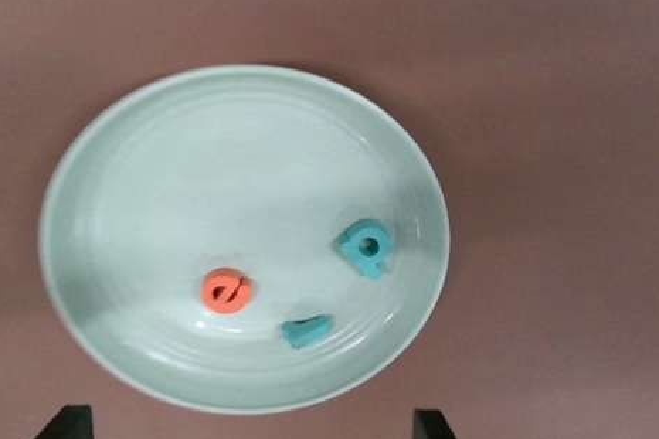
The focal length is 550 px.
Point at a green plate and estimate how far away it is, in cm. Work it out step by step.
Position in the image: (206, 162)
Opposite edges: (38, 240), (449, 240)
Size in the image = 449 - 38 = 411 px
Real size: about 19.7 cm
Depth = focal length * real size / size in the image = 550 * 19.7 / 411 = 26.4 cm
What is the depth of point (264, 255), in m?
0.29
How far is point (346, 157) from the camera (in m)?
0.27
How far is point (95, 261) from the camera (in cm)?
28.1
